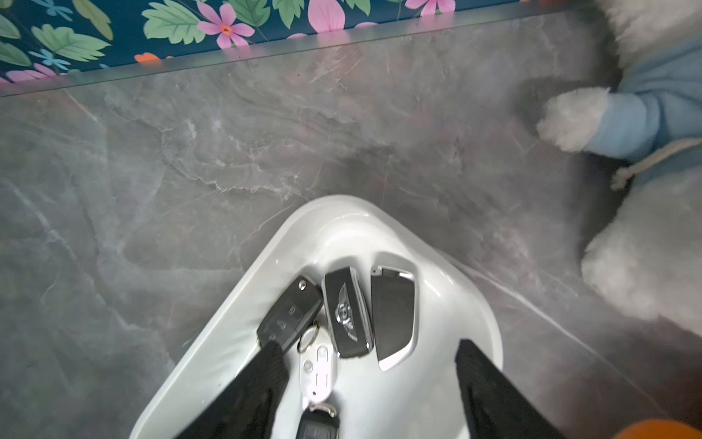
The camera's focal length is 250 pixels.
Determine whether the white key fob seen at (319, 368) lies to the left or right of the gripper fingers in image coordinates.
(a) right
(b) left
b
Which sideways direction is away from the winged badge seen at (346, 311) for the gripper, left or right?
(a) right
(b) left
a
Quick check: if the gripper pushes 140 mm straight ahead, do the fingertips go beyond the white key fob seen at (319, 368)?
(a) No
(b) Yes
b
